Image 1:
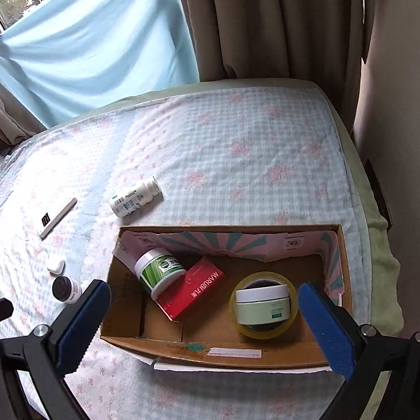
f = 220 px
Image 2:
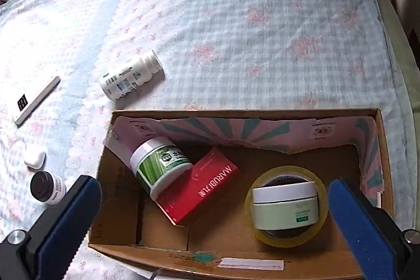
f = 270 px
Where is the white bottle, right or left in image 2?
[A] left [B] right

A

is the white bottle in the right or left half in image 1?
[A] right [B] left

B

